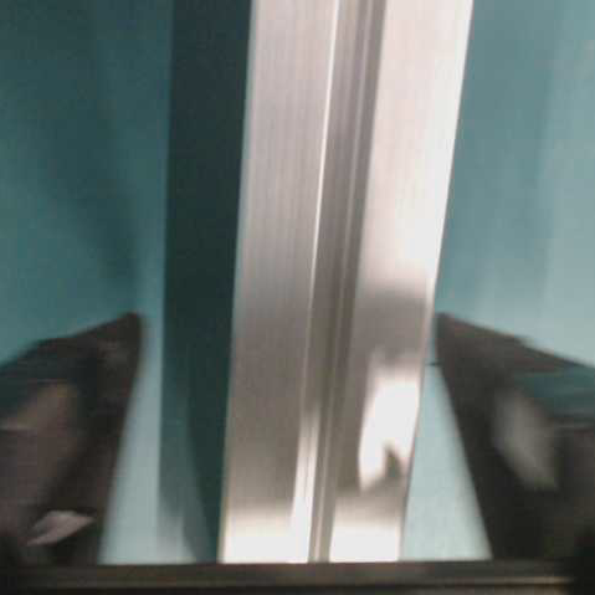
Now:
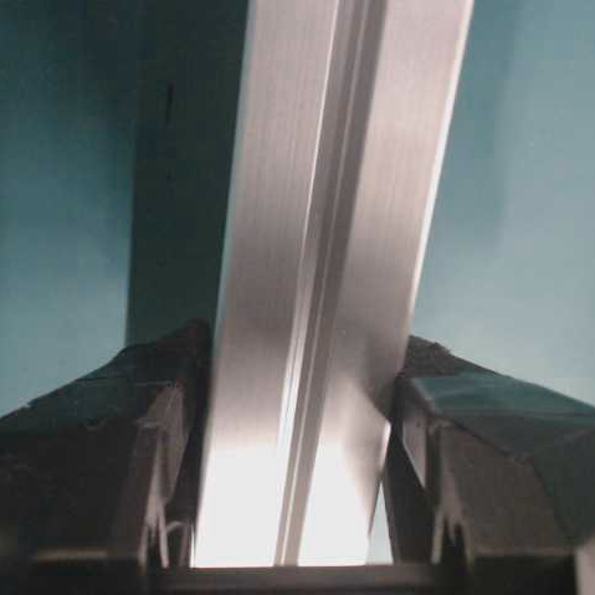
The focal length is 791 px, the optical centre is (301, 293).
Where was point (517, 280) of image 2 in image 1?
out of view
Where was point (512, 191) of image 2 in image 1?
out of view
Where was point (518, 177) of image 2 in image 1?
out of view
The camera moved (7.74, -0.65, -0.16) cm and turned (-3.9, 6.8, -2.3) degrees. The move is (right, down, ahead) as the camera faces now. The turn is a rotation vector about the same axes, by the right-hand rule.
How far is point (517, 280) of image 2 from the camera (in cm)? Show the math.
Match in image 1: out of view, so can't triangulate
Depth ≈ 17.9 cm
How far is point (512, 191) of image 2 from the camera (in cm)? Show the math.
Match in image 1: out of view, so can't triangulate
Depth ≈ 17.3 cm
